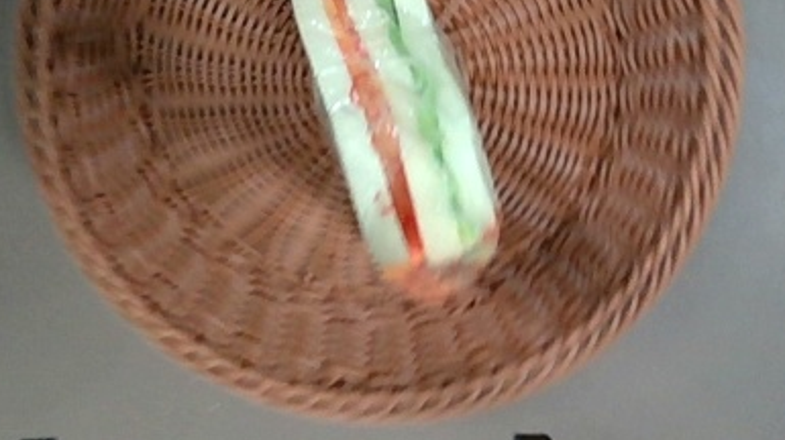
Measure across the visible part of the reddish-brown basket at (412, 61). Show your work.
Actual span ≈ 28.9 cm
Edges: (19, 61), (741, 61)
Span in pixels = 741 - 19 = 722 px
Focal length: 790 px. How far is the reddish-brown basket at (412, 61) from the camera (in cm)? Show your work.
Distance from the camera = focal length × actual span / span in pixels = 790 × 28.9 / 722 = 31.6 cm
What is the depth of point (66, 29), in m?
0.327
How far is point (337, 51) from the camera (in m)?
0.292
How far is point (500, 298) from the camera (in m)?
0.369
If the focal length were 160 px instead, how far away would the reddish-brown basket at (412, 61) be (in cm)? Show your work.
Distance from the camera = focal length × actual span / span in pixels = 160 × 28.9 / 722 = 6.4 cm
